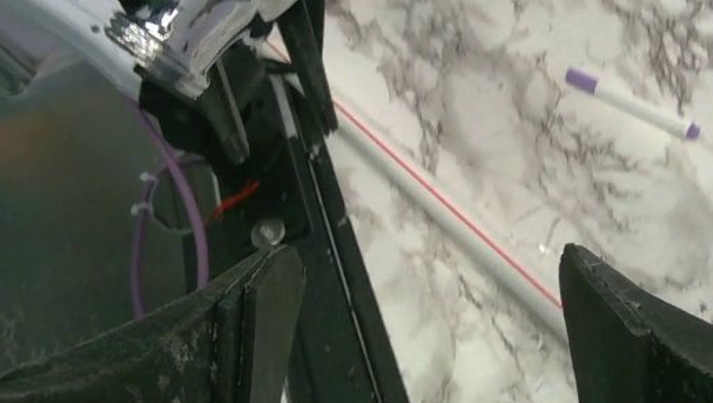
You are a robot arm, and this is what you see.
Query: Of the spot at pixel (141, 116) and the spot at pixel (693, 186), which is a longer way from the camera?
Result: The spot at pixel (141, 116)
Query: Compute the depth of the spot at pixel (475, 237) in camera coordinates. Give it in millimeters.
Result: ~434 mm
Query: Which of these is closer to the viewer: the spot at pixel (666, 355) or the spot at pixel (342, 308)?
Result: The spot at pixel (666, 355)
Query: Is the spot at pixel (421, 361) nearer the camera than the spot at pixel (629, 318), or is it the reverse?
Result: The spot at pixel (629, 318)
